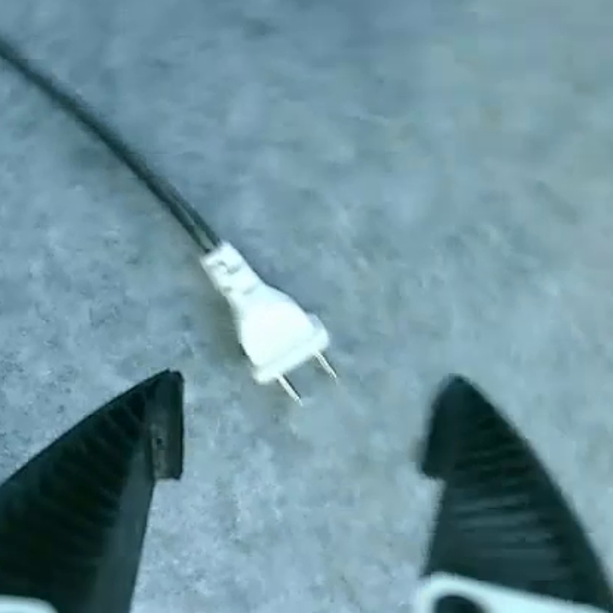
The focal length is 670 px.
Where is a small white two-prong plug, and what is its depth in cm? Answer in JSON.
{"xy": [279, 335], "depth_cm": 17.9}
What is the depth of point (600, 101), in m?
0.18
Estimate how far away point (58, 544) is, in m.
0.09
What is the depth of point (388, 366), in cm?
19.6
